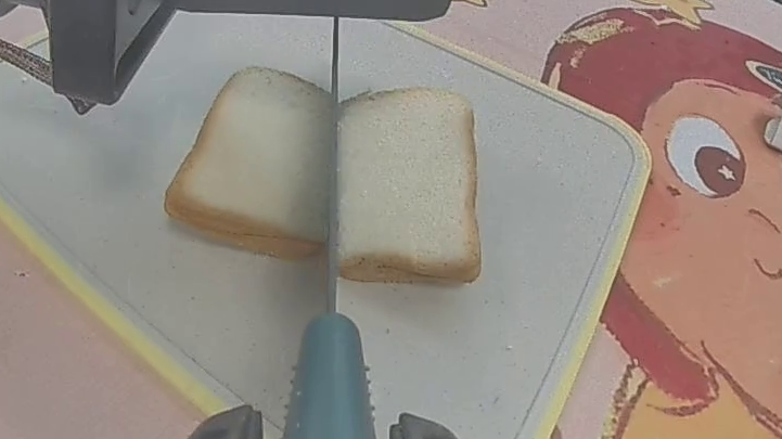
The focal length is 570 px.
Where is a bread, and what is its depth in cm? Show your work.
Position in the image: (397, 185)
Opposite edges: (337, 185), (477, 185)
Apparent size = 477 - 337 = 140 px
True size ~ 4.6 cm
Depth = focal length * true size / apparent size = 570 * 4.6 / 140 = 18.7 cm
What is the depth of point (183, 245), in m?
0.168
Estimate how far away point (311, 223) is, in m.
0.166
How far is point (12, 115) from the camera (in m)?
0.205
